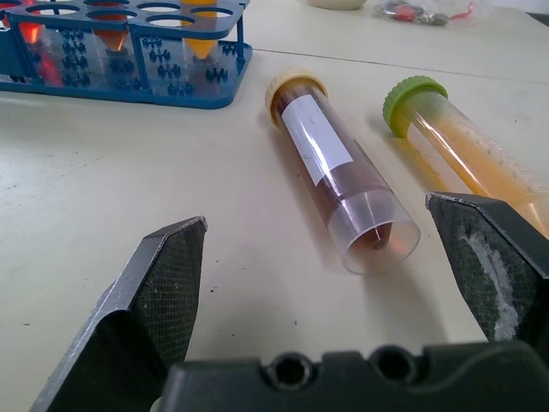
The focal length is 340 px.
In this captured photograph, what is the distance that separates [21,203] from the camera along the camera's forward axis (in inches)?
5.38

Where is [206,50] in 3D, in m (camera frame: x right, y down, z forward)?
(-0.045, -0.108, 0.235)

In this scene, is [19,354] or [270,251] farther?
[270,251]

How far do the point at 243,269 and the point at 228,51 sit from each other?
0.201 m

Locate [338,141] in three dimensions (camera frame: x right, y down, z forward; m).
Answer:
(0.029, -0.027, 0.143)

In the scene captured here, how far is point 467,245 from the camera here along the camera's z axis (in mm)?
80

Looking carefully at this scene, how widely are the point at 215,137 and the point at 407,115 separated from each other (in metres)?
0.105

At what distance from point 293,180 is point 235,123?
0.059 metres

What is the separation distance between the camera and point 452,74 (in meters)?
0.288

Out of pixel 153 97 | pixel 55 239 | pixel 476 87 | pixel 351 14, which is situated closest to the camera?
pixel 55 239

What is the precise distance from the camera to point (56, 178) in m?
0.149

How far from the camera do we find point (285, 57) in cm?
27.6

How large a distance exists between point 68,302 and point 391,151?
0.163 m

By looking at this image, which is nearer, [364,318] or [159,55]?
[364,318]

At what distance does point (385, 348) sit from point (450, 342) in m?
0.060

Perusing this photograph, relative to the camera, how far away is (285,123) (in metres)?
0.171

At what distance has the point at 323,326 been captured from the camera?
106 mm

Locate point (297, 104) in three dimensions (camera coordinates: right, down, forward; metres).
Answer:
(0.013, -0.050, 0.168)

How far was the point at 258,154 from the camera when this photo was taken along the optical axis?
173mm

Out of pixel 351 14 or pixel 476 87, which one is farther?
pixel 351 14

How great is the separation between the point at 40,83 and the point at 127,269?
199 millimetres

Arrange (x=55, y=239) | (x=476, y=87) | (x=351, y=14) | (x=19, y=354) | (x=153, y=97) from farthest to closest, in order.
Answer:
1. (x=351, y=14)
2. (x=476, y=87)
3. (x=153, y=97)
4. (x=55, y=239)
5. (x=19, y=354)

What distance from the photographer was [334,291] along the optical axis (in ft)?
0.379
